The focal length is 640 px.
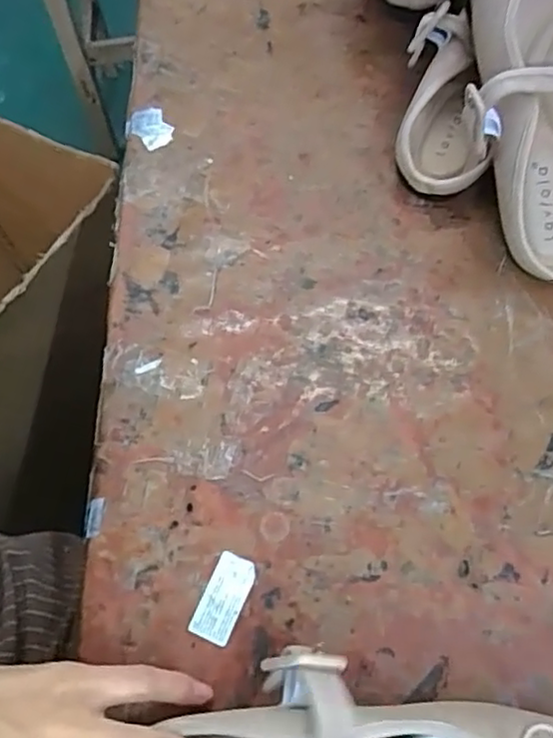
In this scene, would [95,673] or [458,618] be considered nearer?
[95,673]

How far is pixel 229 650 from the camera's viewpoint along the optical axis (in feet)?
1.030

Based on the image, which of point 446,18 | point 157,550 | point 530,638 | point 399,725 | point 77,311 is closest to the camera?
point 399,725

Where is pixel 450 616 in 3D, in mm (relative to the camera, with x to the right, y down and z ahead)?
(84, 119, 309)

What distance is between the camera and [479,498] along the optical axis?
33.3 centimetres

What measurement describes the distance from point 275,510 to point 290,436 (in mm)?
42

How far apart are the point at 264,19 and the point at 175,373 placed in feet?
1.113

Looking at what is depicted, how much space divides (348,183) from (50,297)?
0.407 metres

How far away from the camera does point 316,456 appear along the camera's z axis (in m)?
0.352

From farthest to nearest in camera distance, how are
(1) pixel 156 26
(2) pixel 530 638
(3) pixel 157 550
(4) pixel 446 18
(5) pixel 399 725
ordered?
1. (1) pixel 156 26
2. (4) pixel 446 18
3. (3) pixel 157 550
4. (2) pixel 530 638
5. (5) pixel 399 725

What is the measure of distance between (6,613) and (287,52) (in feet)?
1.490

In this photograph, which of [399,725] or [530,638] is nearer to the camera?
[399,725]

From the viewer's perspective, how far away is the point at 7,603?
1.301 feet

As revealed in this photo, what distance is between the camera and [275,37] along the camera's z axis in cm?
51.9

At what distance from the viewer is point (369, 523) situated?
1.090ft

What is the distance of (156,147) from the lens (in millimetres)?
471

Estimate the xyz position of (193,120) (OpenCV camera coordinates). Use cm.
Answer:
(-6.3, -18.8, 47.6)

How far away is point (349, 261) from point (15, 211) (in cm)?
74.5

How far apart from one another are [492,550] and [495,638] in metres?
0.040

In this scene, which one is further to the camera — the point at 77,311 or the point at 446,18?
the point at 77,311

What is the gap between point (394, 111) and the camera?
0.464m

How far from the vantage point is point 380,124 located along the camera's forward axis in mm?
461

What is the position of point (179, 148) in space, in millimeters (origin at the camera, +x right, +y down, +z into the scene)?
(-72, -163, 468)
